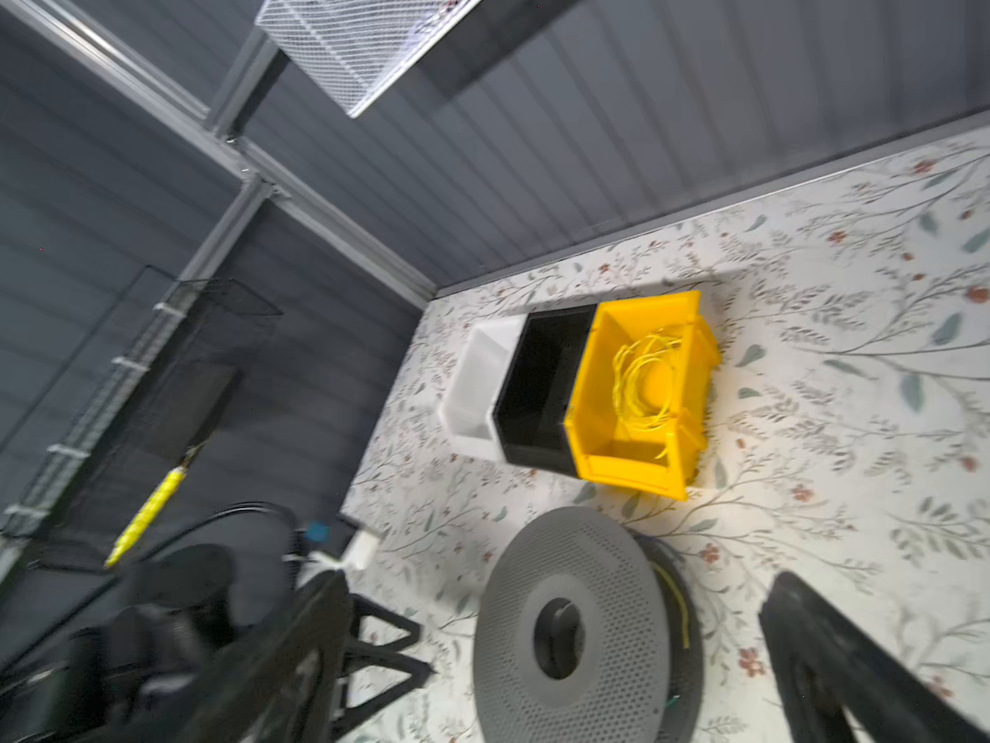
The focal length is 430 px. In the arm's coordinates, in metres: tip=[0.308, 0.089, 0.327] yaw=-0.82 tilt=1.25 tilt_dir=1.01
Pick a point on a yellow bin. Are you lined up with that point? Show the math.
Yellow bin: at (665, 317)
Spot straight below the gripper: (832, 684)
Gap right in the image ~ -0.039 m
Gap up in the image ~ 0.292 m
Image right, in the arm's axes = (cos(yaw), sin(yaw)) = (cos(-0.82), sin(-0.82)) = (0.682, -0.731)
Image up, in the arm's axes = (-sin(yaw), cos(yaw)) = (0.731, 0.682)
Move = gap right * image right + gap up * image up = -0.039 * (0.682, -0.731) + 0.292 * (0.731, 0.682) = (0.187, 0.228) m
New position = tip + move = (0.308, 0.089) + (0.187, 0.228) = (0.495, 0.317) m
Length of the move = sqrt(0.187**2 + 0.228**2) = 0.295 m
Lined up (within 0.02 m)? 0.295 >= 0.02, so no
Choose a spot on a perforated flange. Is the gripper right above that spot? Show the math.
Perforated flange: at (572, 558)
Spot straight below the gripper: (832, 684)
Gap right in the image ~ -0.166 m
Gap up in the image ~ 0.088 m
Image right, in the arm's axes = (cos(yaw), sin(yaw)) = (cos(-0.82), sin(-0.82)) = (0.682, -0.731)
Image up, in the arm's axes = (-sin(yaw), cos(yaw)) = (0.731, 0.682)
Move = gap right * image right + gap up * image up = -0.166 * (0.682, -0.731) + 0.088 * (0.731, 0.682) = (-0.049, 0.181) m
New position = tip + move = (0.308, 0.089) + (-0.049, 0.181) = (0.259, 0.270) m
Length of the move = sqrt((-0.049)**2 + 0.181**2) = 0.188 m
Lined up (within 0.02 m)? 0.188 >= 0.02, so no
